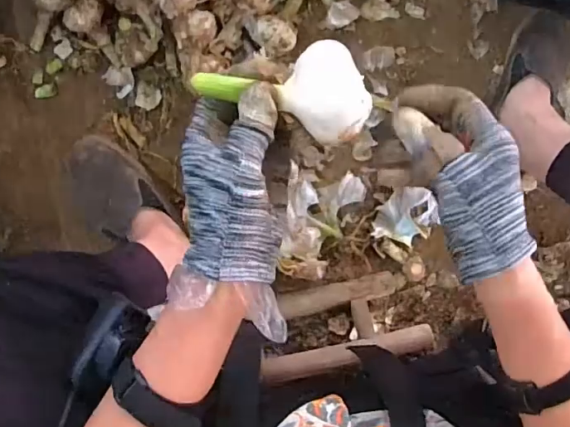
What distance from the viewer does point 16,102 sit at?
0.603m

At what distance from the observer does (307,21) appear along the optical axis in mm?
602

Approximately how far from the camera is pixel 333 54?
0.953 feet

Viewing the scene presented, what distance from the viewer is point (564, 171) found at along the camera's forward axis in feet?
1.672

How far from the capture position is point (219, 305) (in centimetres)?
30.0

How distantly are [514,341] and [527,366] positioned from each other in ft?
0.074

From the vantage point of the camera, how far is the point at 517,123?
0.567 meters

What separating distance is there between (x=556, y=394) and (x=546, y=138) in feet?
1.066

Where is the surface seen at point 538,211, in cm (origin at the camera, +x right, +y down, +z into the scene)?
(37.9, 0.1, 69.8)

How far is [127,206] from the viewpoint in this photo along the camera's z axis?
23.21 inches

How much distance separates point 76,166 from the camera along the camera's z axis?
614mm

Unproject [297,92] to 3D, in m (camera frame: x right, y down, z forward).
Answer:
(0.007, -0.071, 0.294)

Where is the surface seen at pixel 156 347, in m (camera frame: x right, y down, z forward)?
(-0.079, 0.082, 0.299)

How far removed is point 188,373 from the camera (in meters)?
0.304
